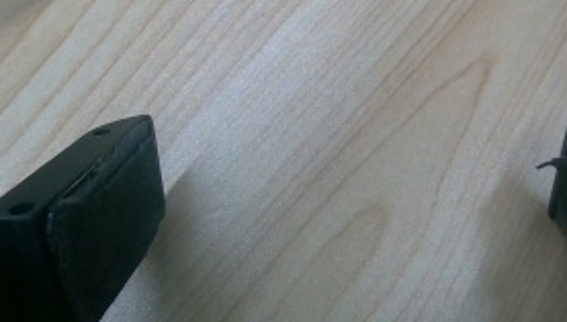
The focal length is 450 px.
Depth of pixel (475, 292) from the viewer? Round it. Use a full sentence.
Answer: In camera coordinates, pixel (475, 292) has a depth of 9 cm.
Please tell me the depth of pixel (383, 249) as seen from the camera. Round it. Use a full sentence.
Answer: The camera sees pixel (383, 249) at a depth of 9 cm.
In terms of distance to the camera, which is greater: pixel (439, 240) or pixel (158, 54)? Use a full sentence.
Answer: Between pixel (439, 240) and pixel (158, 54), the greater distance from the camera belongs to pixel (158, 54).
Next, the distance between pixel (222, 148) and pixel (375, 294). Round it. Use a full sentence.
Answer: A string stretched from pixel (222, 148) to pixel (375, 294) would measure 5 cm.
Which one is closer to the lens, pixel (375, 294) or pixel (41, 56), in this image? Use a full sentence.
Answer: Between pixel (41, 56) and pixel (375, 294), the nearer to the camera turns out to be pixel (375, 294).
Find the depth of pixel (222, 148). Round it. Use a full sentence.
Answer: From the lens, pixel (222, 148) is about 11 cm away.
